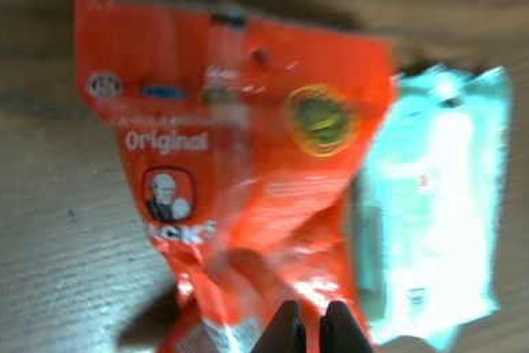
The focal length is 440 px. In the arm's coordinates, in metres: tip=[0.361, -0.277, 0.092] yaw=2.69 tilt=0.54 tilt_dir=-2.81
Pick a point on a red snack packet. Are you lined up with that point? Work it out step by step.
Red snack packet: pixel (243, 99)
Spot straight below the gripper: (235, 252)
Offset right in the image ≈ 0.002 m
Offset up in the image ≈ 0.051 m
Image right, in the arm's axes = (cos(yaw), sin(yaw)) = (cos(2.69), sin(2.69)) = (-0.900, 0.436)
Image up, in the arm's axes = (-sin(yaw), cos(yaw)) = (-0.436, -0.900)
Move = offset right · image right + offset up · image up = 0.002 · (-0.900, 0.436) + 0.051 · (-0.436, -0.900) = (-0.024, -0.045) m
Target = tip + move = (0.361, -0.277) + (-0.024, -0.045) = (0.337, -0.322) m
Distance to move = √((-0.024)² + (-0.045)²) = 0.051 m
Lined up (within 0.02 m)? 0.051 ≥ 0.02, so no
